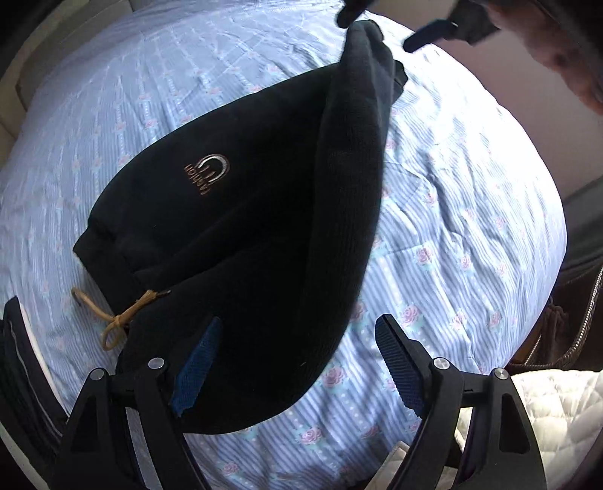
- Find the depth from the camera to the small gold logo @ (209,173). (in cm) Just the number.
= 20.4
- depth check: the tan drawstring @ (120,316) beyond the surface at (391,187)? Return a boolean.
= false
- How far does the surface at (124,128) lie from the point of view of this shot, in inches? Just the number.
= 9.7
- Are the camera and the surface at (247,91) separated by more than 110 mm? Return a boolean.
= true
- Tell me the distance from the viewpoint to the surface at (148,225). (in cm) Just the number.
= 18.9
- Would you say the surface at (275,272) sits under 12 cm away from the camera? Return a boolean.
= false
